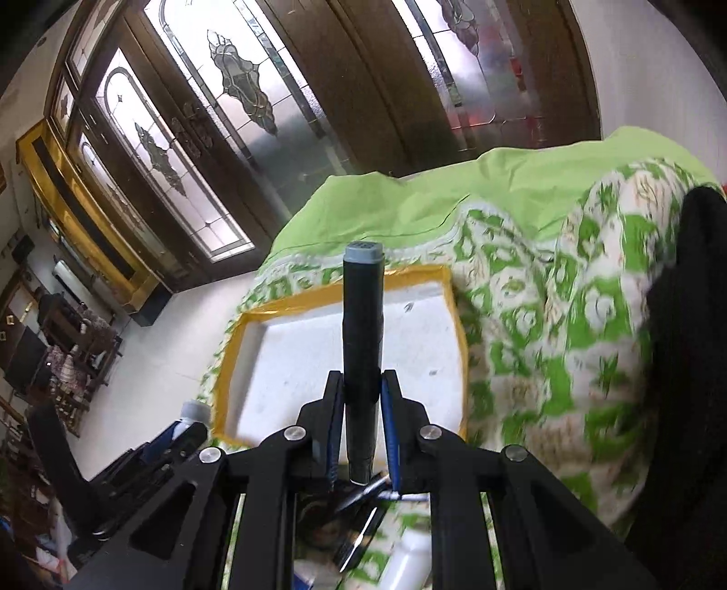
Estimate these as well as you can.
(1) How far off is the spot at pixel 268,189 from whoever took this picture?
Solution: The camera is 123.0 centimeters from the spot at pixel 268,189.
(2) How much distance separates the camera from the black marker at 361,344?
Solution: 9.6 centimeters.
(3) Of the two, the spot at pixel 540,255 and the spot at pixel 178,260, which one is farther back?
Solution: Farther: the spot at pixel 178,260
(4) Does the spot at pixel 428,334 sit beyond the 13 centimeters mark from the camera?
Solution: Yes
